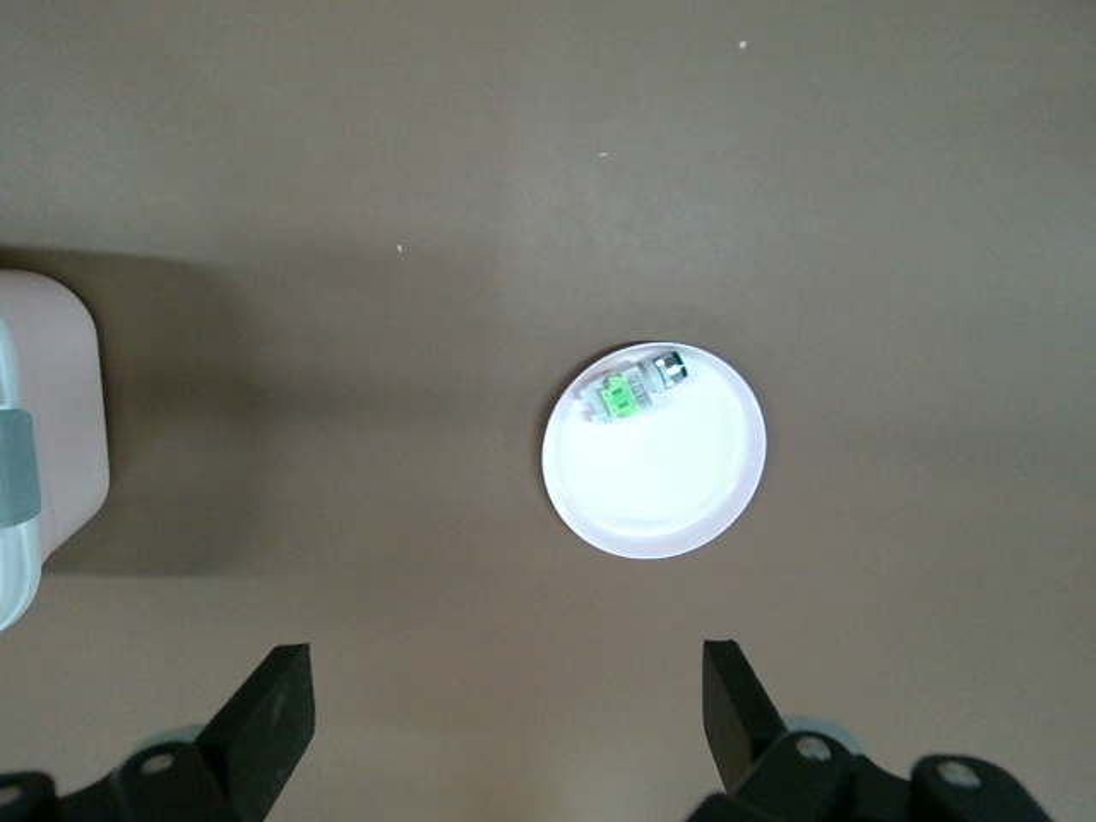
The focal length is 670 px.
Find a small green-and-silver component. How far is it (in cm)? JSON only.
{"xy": [619, 394], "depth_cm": 51.1}
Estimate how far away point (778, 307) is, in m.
0.53
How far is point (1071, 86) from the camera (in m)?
0.51
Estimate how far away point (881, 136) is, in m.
0.51
